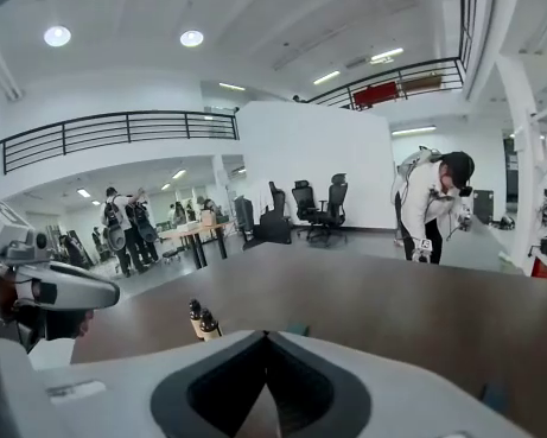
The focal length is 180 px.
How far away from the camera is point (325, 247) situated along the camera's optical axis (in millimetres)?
2777

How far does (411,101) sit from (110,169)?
266.03 inches

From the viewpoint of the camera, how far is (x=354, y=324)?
263mm

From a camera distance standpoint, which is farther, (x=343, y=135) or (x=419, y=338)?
(x=343, y=135)

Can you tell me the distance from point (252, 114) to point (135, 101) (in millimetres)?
2910

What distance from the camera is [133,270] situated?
312.8 centimetres

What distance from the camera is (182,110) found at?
4.026 metres

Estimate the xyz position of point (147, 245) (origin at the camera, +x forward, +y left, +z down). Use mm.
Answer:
(3263, 2649, 495)

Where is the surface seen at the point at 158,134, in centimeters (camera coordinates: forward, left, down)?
(369.6, 270.8, -208.4)

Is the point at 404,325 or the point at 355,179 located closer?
the point at 404,325

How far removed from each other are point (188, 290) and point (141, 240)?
12.015 ft

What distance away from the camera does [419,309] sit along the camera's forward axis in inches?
10.05

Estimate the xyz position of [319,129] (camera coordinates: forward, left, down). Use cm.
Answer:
(341.9, -92.4, -179.6)

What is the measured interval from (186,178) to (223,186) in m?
1.880

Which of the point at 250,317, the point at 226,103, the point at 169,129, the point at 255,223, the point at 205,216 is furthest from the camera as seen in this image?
the point at 226,103

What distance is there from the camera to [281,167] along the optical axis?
422.4 cm

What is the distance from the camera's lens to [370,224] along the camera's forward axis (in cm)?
317.1

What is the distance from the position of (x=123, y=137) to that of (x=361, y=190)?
16.635 feet

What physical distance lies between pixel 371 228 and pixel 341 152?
154.9 cm

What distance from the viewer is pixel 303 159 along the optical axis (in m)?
3.818

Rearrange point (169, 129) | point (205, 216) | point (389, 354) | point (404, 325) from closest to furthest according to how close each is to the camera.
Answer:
point (389, 354) < point (404, 325) < point (205, 216) < point (169, 129)

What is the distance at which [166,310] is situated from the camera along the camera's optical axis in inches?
14.70

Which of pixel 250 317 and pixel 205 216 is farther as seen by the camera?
pixel 205 216
